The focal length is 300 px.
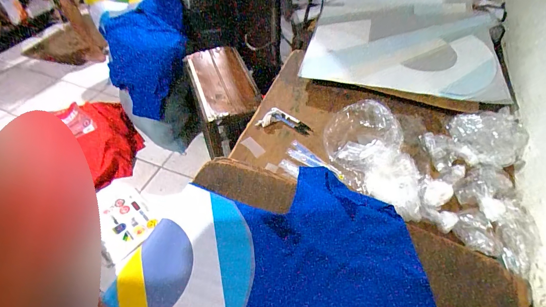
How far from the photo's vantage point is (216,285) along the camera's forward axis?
50.0 centimetres

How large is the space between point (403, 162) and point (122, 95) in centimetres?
155.6

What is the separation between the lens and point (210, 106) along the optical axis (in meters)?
1.165

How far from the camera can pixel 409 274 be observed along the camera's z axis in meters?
0.499

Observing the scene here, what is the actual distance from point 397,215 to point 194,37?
1692 mm

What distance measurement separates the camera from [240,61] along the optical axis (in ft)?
4.391

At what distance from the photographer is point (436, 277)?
495mm

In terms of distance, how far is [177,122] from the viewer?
1.633 m

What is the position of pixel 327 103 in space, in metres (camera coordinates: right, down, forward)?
(0.151, -0.140, 0.840)

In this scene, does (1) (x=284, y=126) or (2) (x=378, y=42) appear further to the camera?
(2) (x=378, y=42)

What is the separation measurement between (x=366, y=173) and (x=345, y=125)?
0.480 ft

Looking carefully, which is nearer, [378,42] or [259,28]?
[378,42]

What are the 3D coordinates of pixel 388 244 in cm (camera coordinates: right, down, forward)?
(20.3, 15.9, 52.7)

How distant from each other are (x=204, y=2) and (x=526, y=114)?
4.620 feet

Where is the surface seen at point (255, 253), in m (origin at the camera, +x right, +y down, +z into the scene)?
(-0.032, 0.177, 0.534)

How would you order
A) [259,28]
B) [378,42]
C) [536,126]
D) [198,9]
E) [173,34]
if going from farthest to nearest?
[259,28], [198,9], [173,34], [378,42], [536,126]

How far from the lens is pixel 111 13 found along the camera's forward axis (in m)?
1.558

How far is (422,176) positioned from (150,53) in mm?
1362

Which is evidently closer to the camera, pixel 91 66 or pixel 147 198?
pixel 147 198

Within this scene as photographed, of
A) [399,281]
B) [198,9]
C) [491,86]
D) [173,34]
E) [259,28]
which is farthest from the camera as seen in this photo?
[259,28]

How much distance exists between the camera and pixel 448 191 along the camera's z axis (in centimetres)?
60.7

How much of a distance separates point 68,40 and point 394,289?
2.826m

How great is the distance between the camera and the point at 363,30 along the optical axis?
864mm
